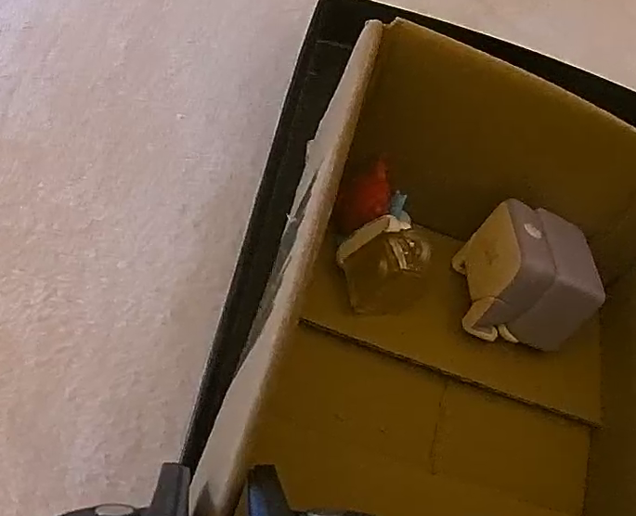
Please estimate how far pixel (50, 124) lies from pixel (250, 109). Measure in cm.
9.0 centimetres.
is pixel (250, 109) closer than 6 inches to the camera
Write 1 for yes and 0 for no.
0
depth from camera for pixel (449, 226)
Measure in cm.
27.8 centimetres.
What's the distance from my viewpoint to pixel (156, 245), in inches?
10.3 inches.
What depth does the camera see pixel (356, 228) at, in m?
0.255 metres.
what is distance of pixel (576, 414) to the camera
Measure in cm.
25.2 centimetres.
